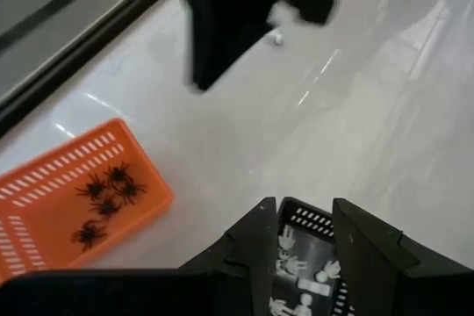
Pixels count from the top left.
Would a rule saying the gripper must be to the right of the black spider at (89, 233), in the camera's view, be satisfied?
A. no
B. yes
Answer:
B
In a left-right flipped copy of this image, is the gripper to the right or left of the black spider at (89, 233)?
A. right
B. left
Answer:
B
